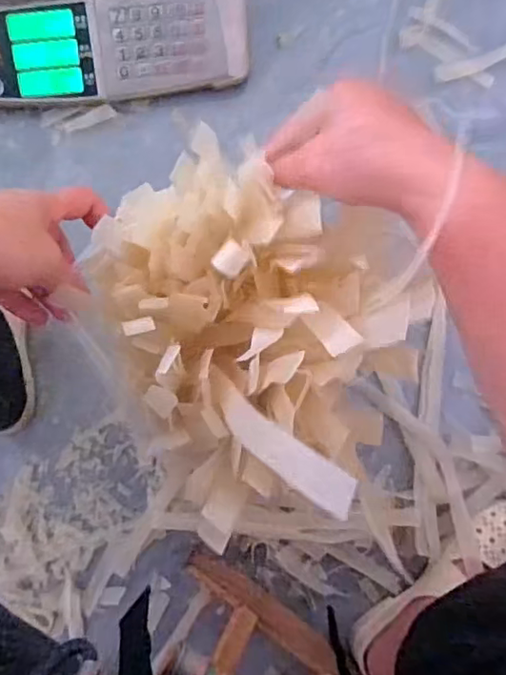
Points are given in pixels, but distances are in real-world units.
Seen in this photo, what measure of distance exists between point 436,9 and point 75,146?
467 millimetres

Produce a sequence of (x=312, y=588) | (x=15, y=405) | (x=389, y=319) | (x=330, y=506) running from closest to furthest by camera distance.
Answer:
(x=330, y=506)
(x=389, y=319)
(x=15, y=405)
(x=312, y=588)

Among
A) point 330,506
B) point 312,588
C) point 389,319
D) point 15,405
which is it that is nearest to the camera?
point 330,506

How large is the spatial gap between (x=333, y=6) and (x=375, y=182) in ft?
1.682

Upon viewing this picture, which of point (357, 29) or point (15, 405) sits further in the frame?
point (357, 29)

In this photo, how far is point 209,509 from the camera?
12.95 inches

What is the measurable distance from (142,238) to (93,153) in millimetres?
392

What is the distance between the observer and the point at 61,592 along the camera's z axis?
0.652 m

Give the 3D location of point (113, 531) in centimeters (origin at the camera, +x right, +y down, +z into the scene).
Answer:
(-15.9, 21.5, 66.2)

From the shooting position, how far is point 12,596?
645mm

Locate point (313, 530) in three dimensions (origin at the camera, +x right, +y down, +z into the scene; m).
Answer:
(0.063, 0.210, 0.679)

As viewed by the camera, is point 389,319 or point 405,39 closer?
point 389,319

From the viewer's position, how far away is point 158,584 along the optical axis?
26.06 inches

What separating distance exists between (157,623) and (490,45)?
769mm

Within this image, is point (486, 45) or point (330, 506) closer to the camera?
point (330, 506)

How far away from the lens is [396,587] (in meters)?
0.687

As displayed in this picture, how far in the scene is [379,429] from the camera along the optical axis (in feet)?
2.293

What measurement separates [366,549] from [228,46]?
1.908 ft

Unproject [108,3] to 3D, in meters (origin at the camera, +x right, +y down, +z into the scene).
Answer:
(-0.156, -0.361, 0.576)

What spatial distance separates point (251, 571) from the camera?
67.6 centimetres

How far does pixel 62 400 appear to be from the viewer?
0.648 m

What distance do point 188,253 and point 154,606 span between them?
46.9 centimetres

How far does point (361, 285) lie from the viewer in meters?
0.329
